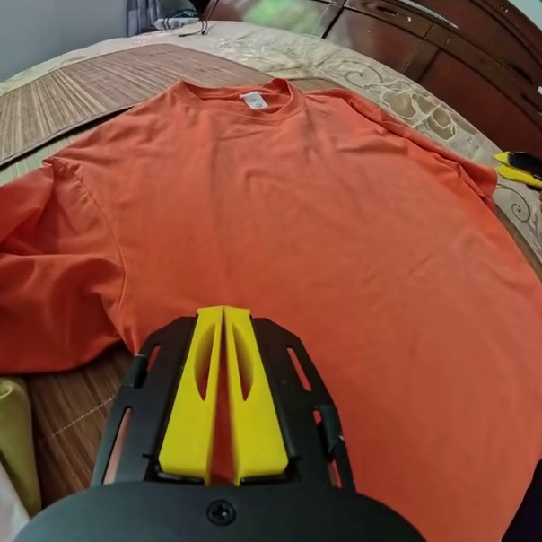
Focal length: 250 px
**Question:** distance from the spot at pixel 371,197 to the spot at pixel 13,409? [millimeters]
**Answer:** 391 millimeters.

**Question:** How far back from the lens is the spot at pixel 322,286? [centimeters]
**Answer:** 21.3 centimeters.

